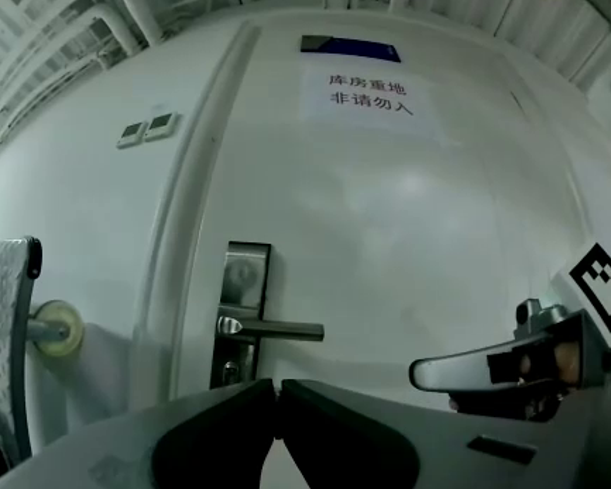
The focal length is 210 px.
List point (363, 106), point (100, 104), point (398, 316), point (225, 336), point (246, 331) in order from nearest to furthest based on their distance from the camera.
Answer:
1. point (246, 331)
2. point (225, 336)
3. point (398, 316)
4. point (363, 106)
5. point (100, 104)

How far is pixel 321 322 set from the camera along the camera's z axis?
296 millimetres

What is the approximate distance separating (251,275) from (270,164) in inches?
8.17

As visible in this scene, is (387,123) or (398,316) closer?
(398,316)

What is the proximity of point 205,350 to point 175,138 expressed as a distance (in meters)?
0.496

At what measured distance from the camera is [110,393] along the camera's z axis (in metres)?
0.258

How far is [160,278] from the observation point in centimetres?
31.6

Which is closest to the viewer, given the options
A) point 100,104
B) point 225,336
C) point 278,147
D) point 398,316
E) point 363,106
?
point 225,336

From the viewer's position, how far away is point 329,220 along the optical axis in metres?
0.345

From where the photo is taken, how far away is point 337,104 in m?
0.431

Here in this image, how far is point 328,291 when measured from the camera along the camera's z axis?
1.018ft

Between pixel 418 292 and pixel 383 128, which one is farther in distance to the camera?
pixel 383 128

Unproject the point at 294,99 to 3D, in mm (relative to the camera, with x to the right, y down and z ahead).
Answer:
(-16, -323, 437)

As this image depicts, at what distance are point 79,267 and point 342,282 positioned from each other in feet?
1.961

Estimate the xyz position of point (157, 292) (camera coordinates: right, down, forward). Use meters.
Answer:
(-0.256, 0.078, 0.308)

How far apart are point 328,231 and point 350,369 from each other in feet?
0.691

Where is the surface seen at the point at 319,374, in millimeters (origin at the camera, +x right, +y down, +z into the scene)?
(25, 184, 271)

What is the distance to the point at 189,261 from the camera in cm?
32.3

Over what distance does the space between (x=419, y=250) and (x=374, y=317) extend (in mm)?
133

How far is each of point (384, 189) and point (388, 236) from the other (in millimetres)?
85

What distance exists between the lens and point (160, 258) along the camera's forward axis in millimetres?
328

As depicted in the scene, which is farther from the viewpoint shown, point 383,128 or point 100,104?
point 100,104

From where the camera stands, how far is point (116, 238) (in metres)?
0.366
